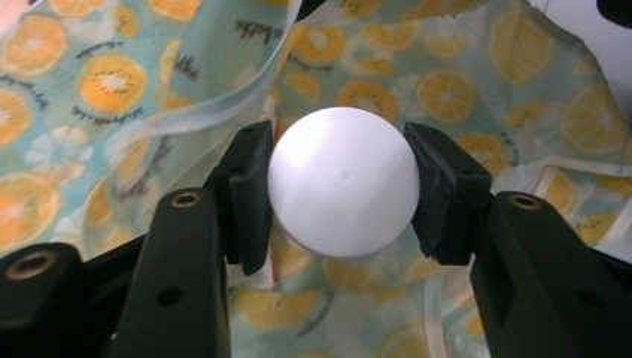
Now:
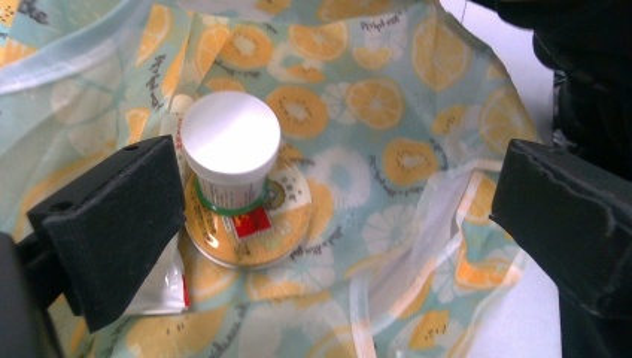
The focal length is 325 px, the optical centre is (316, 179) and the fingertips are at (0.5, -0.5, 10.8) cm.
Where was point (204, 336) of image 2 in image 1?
[298, 313]
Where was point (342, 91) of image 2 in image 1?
[412, 83]
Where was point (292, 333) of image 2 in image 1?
[372, 321]
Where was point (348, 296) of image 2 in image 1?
[422, 295]
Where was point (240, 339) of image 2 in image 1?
[328, 320]
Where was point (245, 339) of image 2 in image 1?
[332, 320]
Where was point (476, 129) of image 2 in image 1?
[554, 125]
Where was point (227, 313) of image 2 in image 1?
[317, 298]
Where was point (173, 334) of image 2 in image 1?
[273, 309]
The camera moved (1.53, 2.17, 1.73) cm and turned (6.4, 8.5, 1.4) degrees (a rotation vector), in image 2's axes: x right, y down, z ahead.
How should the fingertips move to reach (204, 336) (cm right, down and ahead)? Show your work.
Same point in image 1: (298, 313)
Lens distortion: small
Without the rotation = (298, 313) rotated by (-6.4, -8.5, -1.4) degrees = (250, 362)
Parallax in x = 250 − 204 = 46 px
Pixels from centre = 250 − 316 = -66 px
Depth = (focal length × move right − pixels from centre × move ahead) / parallax = (325 × 1.53 − (-66) × 1.73) / 46 = (497.25 − (-114.18)) / 46 = 611.43 / 46 = 13.3 cm
Right of the camera = (x − centre x) × depth / focal length = (204 − 316) × 13.3 / 325 = -4.6 cm
Down from the camera = (y − centre y) × depth / focal length = (336 − 179) × 13.3 / 325 = 6.4 cm
Offset = (right, down, depth) − fingertips = (-4.6, 6.4, 13.3) − (0.5, -0.5, 10.8) = (-5.1, 6.9, 2.5) cm
Between the fingers? no
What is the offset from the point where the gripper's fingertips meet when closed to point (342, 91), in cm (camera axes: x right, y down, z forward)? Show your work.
Same point in image 1: (412, 83)
Lens distortion: small
Without the rotation = (412, 83) rotated by (-6.4, -8.5, -1.4) degrees = (358, 122)
Parallax in y = 122 − 91 = 31 px
Pixels from centre = 122 − 179 = -57 px
Depth = (focal length × move down − pixels from centre × move ahead) / parallax = (325 × 2.17 − (-57) × 1.73) / 31 = (705.25 − (-98.61)) / 31 = 803.86 / 31 = 25.9 cm
Right of the camera = (x − centre x) × depth / focal length = (342 − 316) × 25.9 / 325 = 2.1 cm
Down from the camera = (y − centre y) × depth / focal length = (91 − 179) × 25.9 / 325 = -7.0 cm
Offset = (right, down, depth) − fingertips = (2.1, -7.0, 25.9) − (0.5, -0.5, 10.8) = (1.6, -6.5, 15.1) cm
Between the fingers? no
